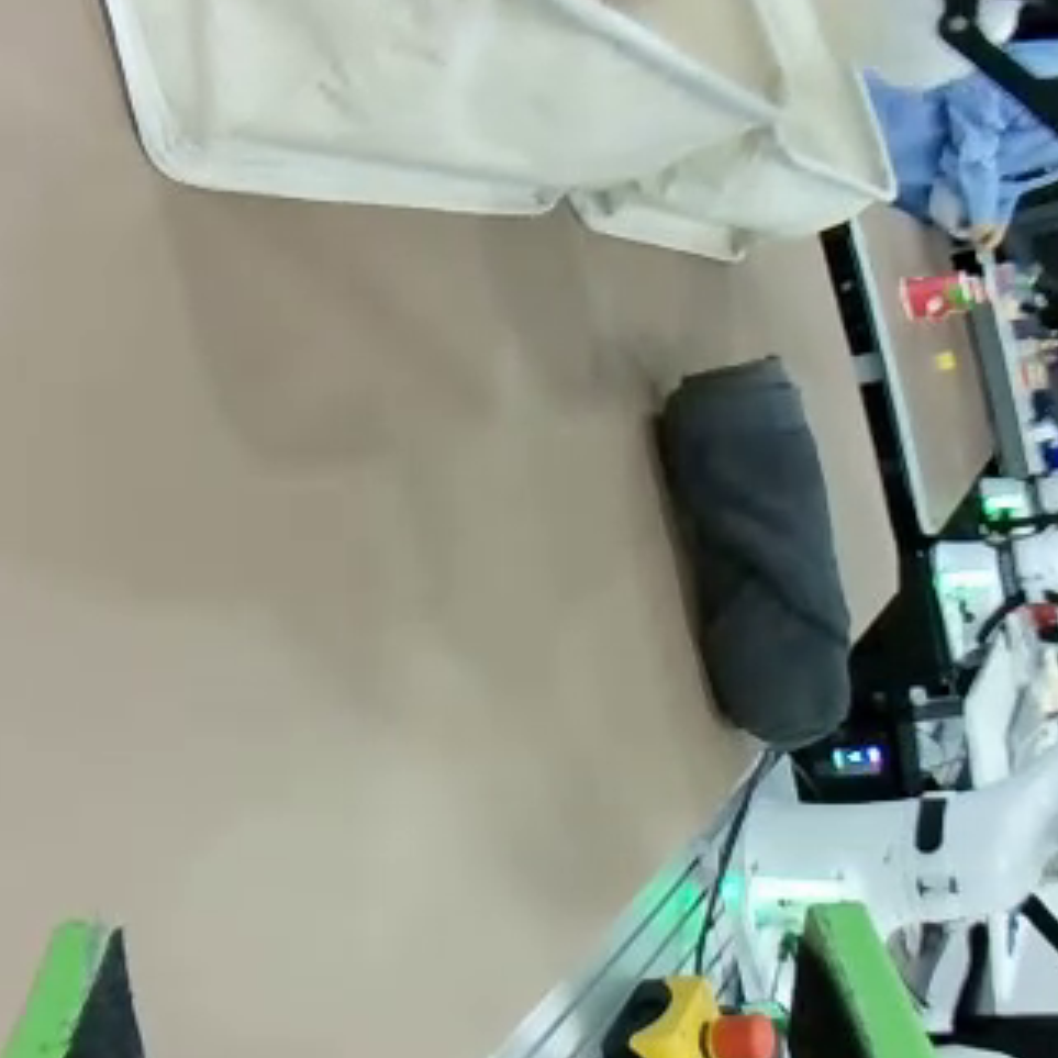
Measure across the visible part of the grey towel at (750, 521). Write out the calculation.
Real span: about 21.1 cm
Opposite edges: (715, 366), (801, 745)
Span in pixels = sqrt((801 - 715)^2 + (745 - 366)^2) = 389 px
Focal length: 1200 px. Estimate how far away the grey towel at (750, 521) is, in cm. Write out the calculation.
Depth = focal length * real span / span in pixels = 1200 * 21.1 / 389 = 65.1 cm
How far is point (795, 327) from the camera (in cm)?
93.3
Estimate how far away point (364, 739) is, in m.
0.388
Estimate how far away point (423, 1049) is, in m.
0.387
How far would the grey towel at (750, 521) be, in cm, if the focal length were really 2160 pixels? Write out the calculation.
Depth = focal length * real span / span in pixels = 2160 * 21.1 / 389 = 117.2 cm
